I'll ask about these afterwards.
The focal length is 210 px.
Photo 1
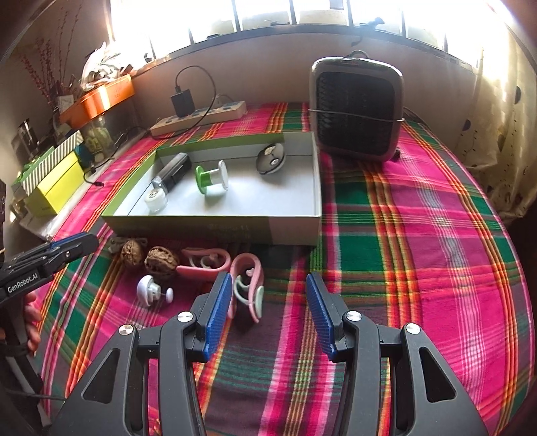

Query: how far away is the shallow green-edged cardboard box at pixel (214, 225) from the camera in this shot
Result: 16.3 cm
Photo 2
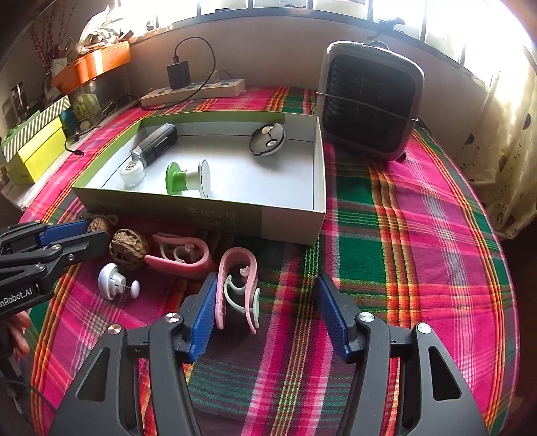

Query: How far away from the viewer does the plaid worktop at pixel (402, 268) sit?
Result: 12.9 cm
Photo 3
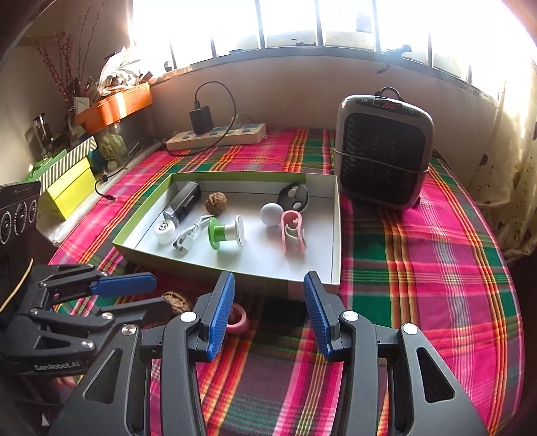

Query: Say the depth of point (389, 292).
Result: 15.6 cm
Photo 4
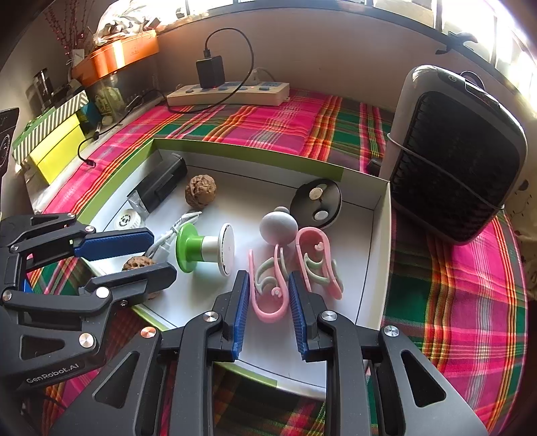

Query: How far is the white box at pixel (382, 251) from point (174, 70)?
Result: 60.3 cm
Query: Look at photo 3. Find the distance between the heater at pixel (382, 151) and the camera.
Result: 18.7 cm
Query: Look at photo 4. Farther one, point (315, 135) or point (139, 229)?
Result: point (315, 135)
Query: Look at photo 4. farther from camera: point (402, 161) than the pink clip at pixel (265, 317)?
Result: yes
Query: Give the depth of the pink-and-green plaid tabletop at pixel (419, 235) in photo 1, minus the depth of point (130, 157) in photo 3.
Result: -34.1 cm
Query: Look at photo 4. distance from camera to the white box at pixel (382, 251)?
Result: 10.9 cm
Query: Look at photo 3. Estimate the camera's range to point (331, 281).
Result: 17.1 cm
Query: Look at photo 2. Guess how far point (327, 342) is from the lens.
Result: 10.2 cm
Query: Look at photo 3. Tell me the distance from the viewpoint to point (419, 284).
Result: 15.3 cm
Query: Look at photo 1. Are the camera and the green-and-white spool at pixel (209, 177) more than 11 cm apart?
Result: yes
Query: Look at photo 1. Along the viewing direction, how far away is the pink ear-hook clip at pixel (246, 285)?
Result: 13.8 cm
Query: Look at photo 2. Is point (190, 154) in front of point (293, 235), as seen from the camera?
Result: no
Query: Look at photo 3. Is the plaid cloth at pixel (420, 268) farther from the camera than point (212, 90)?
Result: no
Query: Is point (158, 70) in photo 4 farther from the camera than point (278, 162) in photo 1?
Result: yes
